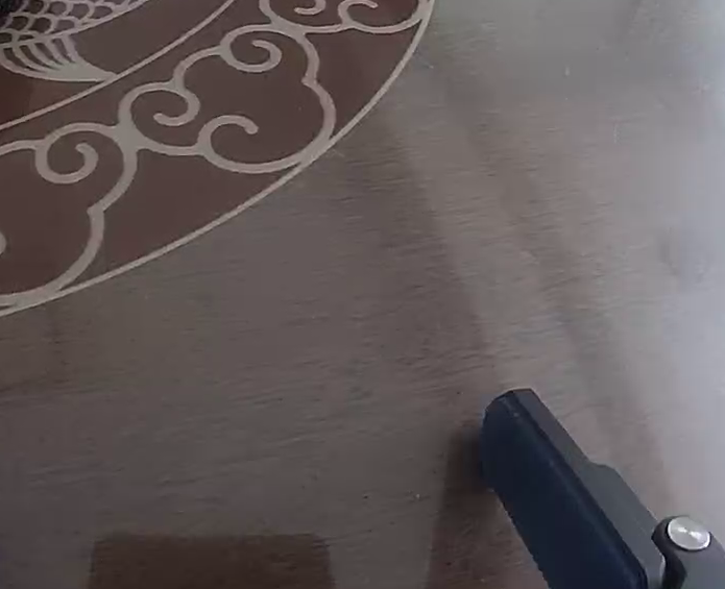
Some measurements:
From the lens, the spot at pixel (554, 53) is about 19.0 cm away.
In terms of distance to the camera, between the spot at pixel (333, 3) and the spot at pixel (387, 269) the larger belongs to the spot at pixel (333, 3).
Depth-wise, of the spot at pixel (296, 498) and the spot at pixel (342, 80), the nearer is the spot at pixel (296, 498).
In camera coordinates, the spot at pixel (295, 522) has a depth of 11.4 cm.
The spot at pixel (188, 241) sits 13.4 cm from the camera.
